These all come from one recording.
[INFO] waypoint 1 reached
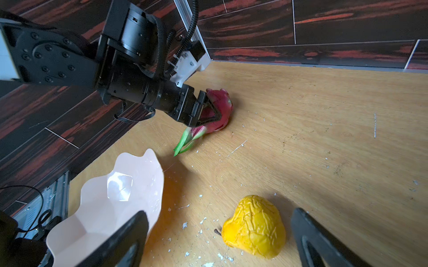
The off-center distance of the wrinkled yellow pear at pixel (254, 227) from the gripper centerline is 40mm right.
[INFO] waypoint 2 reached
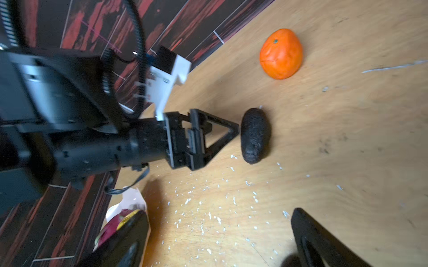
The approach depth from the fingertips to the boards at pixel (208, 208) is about 142mm.
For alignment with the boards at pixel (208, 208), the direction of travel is left.
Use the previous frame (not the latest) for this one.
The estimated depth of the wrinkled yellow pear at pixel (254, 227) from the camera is 172mm.
